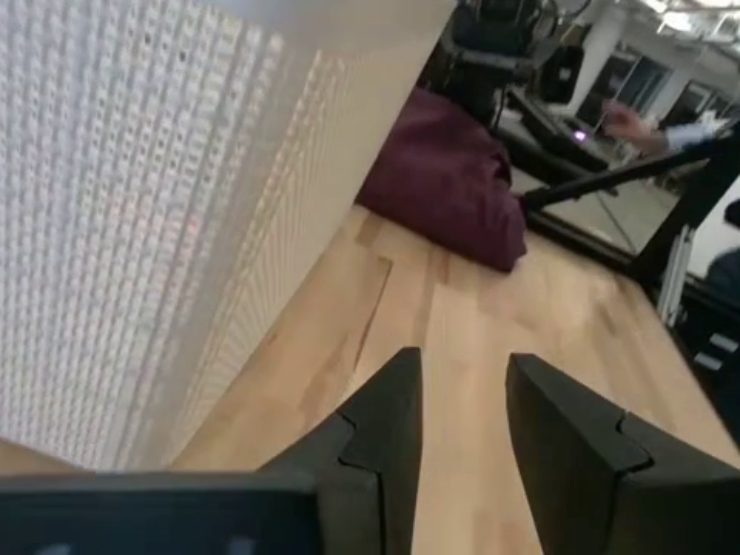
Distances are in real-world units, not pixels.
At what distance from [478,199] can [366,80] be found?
36.5 centimetres

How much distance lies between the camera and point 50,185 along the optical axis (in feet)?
0.47

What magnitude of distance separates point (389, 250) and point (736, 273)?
2.368 feet

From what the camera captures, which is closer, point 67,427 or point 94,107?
point 94,107

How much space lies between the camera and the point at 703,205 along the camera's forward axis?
728 mm

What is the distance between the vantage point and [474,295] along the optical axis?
0.46m

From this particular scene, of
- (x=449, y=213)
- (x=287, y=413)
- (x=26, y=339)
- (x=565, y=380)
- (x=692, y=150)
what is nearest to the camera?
(x=565, y=380)

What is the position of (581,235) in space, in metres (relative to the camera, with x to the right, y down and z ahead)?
(0.320, -0.064, 0.725)

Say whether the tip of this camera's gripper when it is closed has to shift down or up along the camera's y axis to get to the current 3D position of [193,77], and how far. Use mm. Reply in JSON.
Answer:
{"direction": "up", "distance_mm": 67}

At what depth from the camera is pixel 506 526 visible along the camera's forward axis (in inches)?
10.52

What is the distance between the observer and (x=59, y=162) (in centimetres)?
13.8

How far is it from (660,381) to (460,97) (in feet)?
1.36

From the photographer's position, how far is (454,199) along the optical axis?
0.53m

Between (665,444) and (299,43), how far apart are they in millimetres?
110

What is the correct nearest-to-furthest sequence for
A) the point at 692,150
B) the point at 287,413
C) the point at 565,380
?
the point at 565,380, the point at 287,413, the point at 692,150

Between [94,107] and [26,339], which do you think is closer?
[94,107]

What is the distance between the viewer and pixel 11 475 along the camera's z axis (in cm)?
20.3

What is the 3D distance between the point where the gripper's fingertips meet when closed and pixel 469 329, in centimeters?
31.1

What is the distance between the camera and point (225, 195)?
0.448 ft

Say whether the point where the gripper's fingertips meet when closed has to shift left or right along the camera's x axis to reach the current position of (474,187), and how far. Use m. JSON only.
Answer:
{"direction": "right", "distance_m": 0.094}

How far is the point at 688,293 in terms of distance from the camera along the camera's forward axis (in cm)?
77.7

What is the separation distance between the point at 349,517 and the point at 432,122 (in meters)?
0.59

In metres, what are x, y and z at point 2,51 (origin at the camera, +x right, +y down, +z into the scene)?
(-0.085, -0.053, 0.126)

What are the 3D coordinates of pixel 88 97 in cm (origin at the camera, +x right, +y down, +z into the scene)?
(-6.7, -4.3, 12.7)

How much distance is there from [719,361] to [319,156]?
91.2cm

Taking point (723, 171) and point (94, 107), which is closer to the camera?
point (94, 107)

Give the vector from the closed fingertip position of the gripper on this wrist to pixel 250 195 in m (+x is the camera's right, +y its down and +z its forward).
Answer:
(-0.053, -0.043, 0.031)
